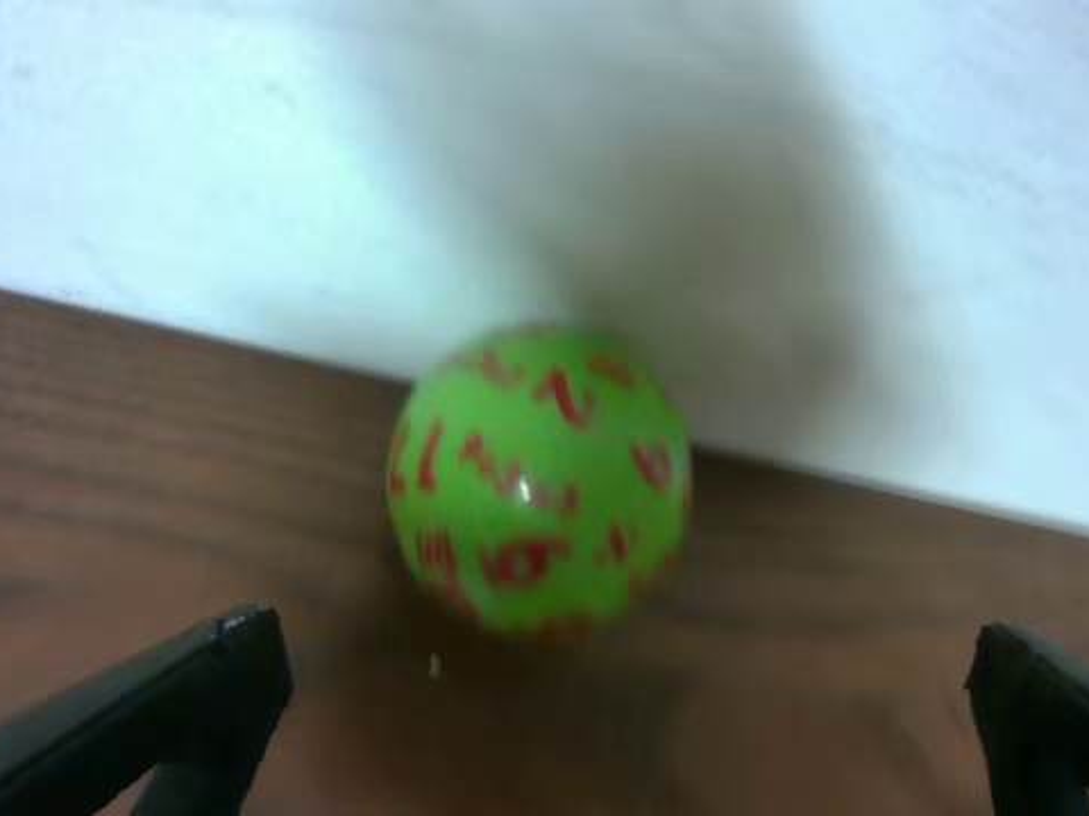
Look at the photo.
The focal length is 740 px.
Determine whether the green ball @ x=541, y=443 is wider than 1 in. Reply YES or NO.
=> YES
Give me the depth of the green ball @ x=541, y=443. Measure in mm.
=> about 136 mm
